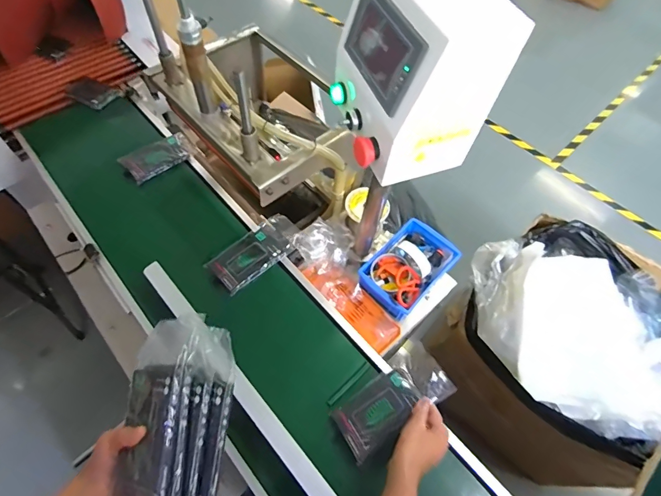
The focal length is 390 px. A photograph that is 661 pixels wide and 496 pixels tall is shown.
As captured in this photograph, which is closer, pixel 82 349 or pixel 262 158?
pixel 262 158

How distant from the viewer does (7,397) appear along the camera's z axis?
4.024 ft

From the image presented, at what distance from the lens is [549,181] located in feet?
6.500

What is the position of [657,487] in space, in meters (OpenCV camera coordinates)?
(0.563, 0.412, 0.719)

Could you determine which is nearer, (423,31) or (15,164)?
(423,31)

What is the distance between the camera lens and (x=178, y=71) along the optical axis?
0.727 metres

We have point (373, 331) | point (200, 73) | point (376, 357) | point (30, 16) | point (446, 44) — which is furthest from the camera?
point (30, 16)

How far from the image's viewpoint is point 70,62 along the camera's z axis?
1.018 meters

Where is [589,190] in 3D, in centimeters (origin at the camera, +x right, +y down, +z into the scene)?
(124.3, -28.2, 192.6)

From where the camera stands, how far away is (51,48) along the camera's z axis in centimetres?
97.5

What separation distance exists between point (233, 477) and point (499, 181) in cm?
192.9

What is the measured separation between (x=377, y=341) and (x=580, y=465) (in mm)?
655

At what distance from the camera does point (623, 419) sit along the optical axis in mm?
970

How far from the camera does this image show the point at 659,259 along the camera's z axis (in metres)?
1.822

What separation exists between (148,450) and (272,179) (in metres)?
0.418

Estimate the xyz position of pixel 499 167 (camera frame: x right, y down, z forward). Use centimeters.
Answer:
(89.7, -43.3, 210.3)

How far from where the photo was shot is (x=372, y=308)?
2.713ft

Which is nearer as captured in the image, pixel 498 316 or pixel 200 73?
pixel 200 73

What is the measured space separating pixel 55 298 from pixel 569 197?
2.254 meters

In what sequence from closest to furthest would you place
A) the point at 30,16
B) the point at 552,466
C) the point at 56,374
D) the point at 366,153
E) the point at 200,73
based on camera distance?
the point at 366,153 → the point at 200,73 → the point at 30,16 → the point at 552,466 → the point at 56,374

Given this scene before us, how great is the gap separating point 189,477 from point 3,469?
49.29 inches

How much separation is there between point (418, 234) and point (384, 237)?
0.082m

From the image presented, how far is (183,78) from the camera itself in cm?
74.0
